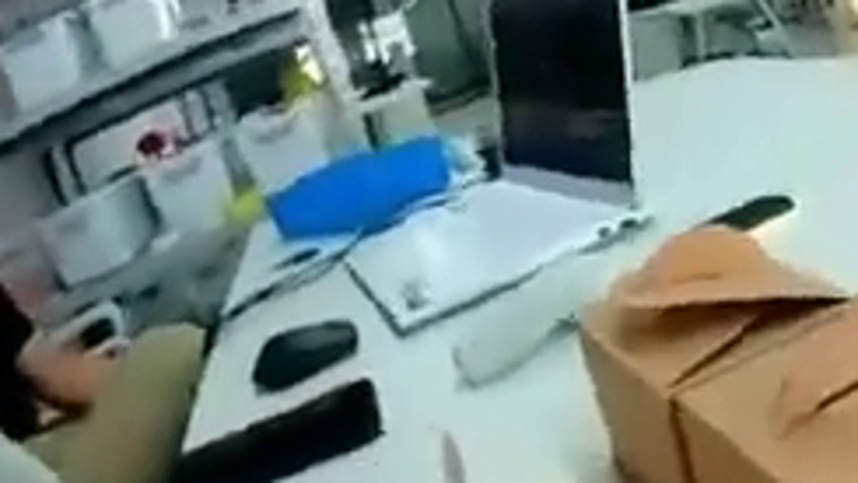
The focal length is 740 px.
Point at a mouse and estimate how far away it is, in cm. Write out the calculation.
Location: (302, 351)
Edges: (254, 376), (354, 325)
Size in pixels = sqrt((354 - 254)**2 + (376 - 325)**2) = 112 px
Actual size ~ 9.7 cm
Depth = focal length * actual size / size in pixels = 740 * 9.7 / 112 = 64.1 cm
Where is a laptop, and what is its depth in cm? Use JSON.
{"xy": [562, 57], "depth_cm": 73.1}
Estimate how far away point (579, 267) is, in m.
0.590
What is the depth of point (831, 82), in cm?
106.2
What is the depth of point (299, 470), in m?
0.456
